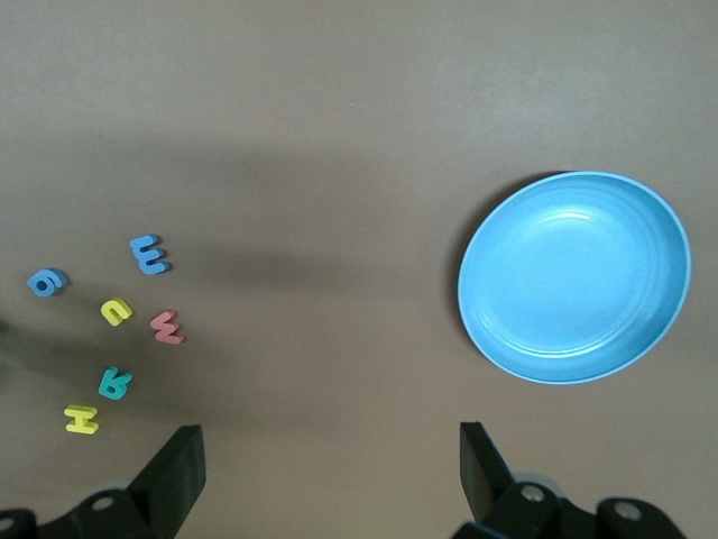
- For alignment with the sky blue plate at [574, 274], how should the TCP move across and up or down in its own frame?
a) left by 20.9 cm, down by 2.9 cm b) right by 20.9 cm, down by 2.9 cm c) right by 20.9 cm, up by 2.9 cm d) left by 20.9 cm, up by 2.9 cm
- c) right by 20.9 cm, up by 2.9 cm
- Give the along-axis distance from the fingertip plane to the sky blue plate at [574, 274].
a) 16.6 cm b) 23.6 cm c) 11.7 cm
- b) 23.6 cm
